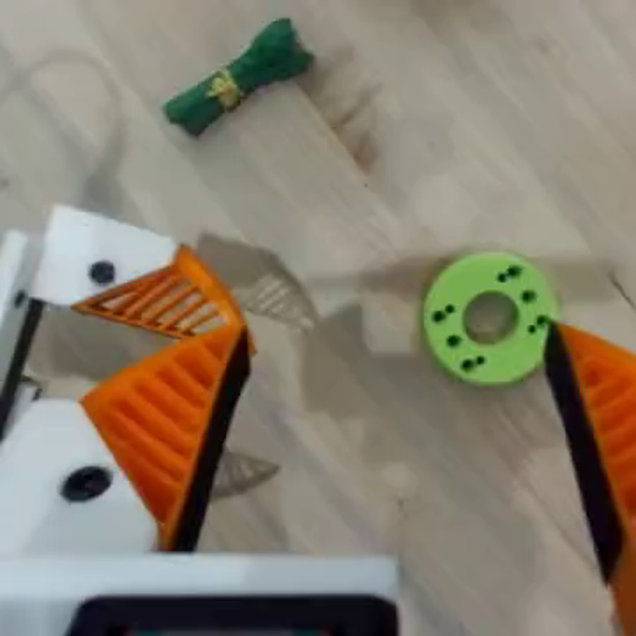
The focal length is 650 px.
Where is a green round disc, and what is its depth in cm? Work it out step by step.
Location: (493, 274)
Endpoints: (468, 379), (506, 252)
Size in the image = √((506 - 468)² + (379 - 252)²) = 133 px
True size ≈ 8.8 cm
Depth = focal length · true size / size in the image = 650 · 8.8 / 133 = 43.0 cm
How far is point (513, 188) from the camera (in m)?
0.441
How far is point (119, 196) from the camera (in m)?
0.447
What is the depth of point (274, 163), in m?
0.443
